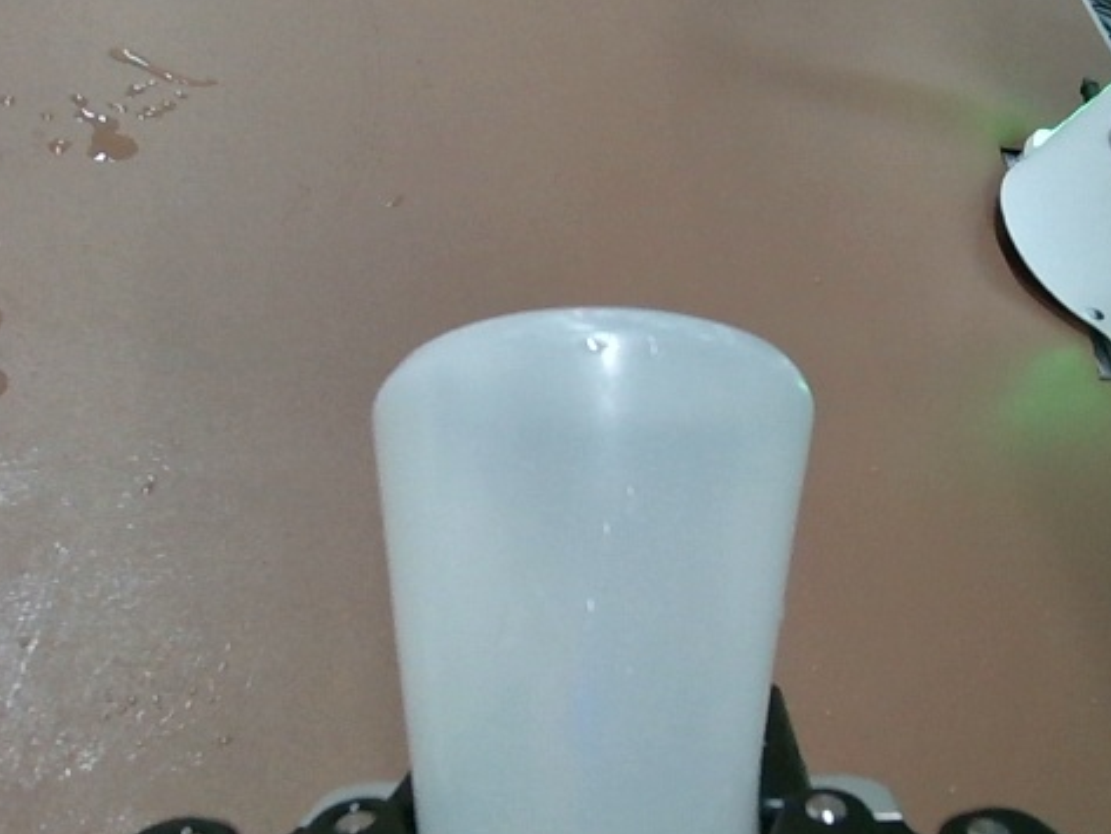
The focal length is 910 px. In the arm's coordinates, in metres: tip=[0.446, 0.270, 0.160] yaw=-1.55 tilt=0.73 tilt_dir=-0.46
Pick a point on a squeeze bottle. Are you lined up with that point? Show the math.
Squeeze bottle: at (593, 604)
Going straight down, the gripper lands at: (622, 729)
Offset right in the picture ≈ -0.023 m
Offset up in the picture ≈ 0.004 m
Picture right, in the arm's axes = (cos(yaw), sin(yaw)) = (cos(-1.55), sin(-1.55)) = (0.021, -1.000)
Picture up, in the arm's axes = (-sin(yaw), cos(yaw)) = (1.000, 0.021)
Move = offset right * picture right + offset up * picture up = -0.023 * (0.021, -1.000) + 0.004 * (1.000, 0.021) = (0.004, 0.023) m
New position = tip + move = (0.446, 0.270) + (0.004, 0.023) = (0.450, 0.293) m
Distance to move = sqrt(0.004^2 + 0.023^2) = 0.023 m
Lined up (within 0.02 m)? 0.023 >= 0.02, so no
